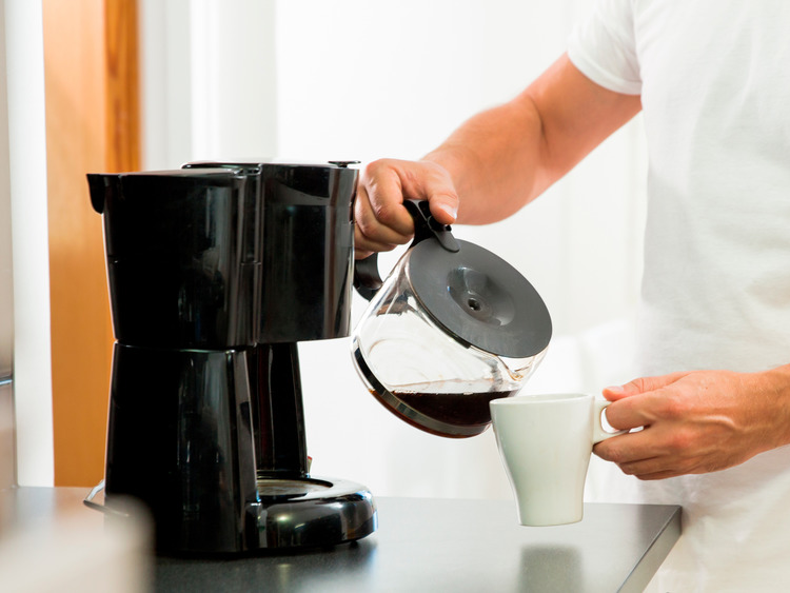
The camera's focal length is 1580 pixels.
Operator: How long is the black coffee maker in actual size?
Options: 462 millimeters | 292 millimeters | 733 millimeters | 184 millimeters
Robot: 292 millimeters
Operator: In this image, is the white ceramic mug narrower than 190 millimeters?
Options: No | Yes
Robot: Yes
Operator: Set the gripper width for the black coffee maker: how wide is it?
Options: 174 millimeters | 292 millimeters | 831 millimeters | 493 millimeters
Robot: 174 millimeters
Operator: How big is the coffee maker base at (270, 517) along its longest side?
Options: 219 millimeters | 49 millimeters | 104 millimeters
Robot: 219 millimeters
Operator: What's the straight distance from the white ceramic mug at (549, 451) over to the coffee maker base at (270, 517)?
Options: 104 millimeters | 216 millimeters | 50 millimeters | 446 millimeters
Robot: 216 millimeters
